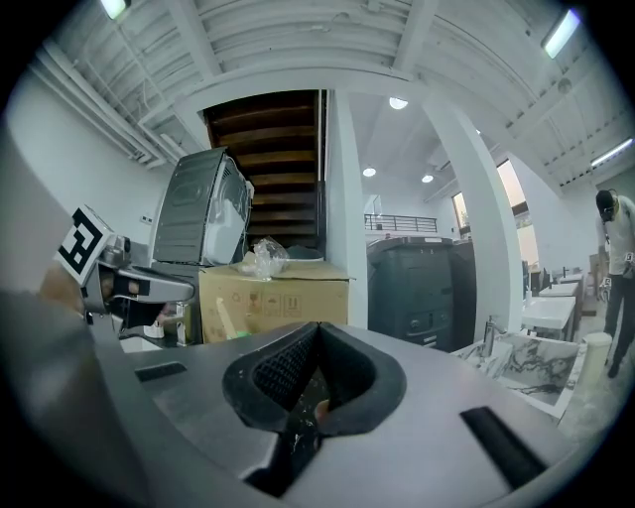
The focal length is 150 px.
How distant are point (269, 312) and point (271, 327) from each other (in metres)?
0.052

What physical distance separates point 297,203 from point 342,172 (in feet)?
4.494

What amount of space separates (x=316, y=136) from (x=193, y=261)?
5.291 feet

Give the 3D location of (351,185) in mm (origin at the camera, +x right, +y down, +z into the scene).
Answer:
(176, -348, 744)

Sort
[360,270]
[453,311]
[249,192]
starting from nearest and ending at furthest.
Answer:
1. [360,270]
2. [453,311]
3. [249,192]

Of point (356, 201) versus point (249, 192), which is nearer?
point (356, 201)

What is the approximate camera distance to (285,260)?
0.641 meters

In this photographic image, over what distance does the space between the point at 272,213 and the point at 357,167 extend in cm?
176.6

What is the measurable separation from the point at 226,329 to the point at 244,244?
945mm

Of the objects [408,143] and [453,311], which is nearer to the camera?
[453,311]

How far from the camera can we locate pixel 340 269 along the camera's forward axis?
737 mm

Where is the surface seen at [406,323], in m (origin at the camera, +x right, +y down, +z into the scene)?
(0.487, 0.406, 0.714)

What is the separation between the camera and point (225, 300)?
16.96 inches

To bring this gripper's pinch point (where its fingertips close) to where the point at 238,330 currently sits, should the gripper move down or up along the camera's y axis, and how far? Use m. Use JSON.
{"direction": "down", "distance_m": 0.209}

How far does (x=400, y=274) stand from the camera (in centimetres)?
77.9

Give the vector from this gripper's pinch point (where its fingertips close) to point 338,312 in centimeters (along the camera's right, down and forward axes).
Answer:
(6.9, 13.3, 32.9)

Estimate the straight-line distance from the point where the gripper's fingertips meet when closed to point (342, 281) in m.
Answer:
0.339

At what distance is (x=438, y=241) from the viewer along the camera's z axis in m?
0.741

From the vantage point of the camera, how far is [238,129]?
1.338 m

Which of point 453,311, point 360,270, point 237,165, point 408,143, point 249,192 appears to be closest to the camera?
point 360,270

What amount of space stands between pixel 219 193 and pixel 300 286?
907 millimetres

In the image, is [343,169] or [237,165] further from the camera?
[237,165]

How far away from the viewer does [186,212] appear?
0.777 metres

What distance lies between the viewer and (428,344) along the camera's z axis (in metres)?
0.680

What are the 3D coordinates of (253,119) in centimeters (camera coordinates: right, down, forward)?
(-70.3, -142.5, 124.0)

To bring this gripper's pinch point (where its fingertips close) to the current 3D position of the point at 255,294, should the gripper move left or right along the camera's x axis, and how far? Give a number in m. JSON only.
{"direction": "left", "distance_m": 0.185}

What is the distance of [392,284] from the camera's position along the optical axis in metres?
0.784
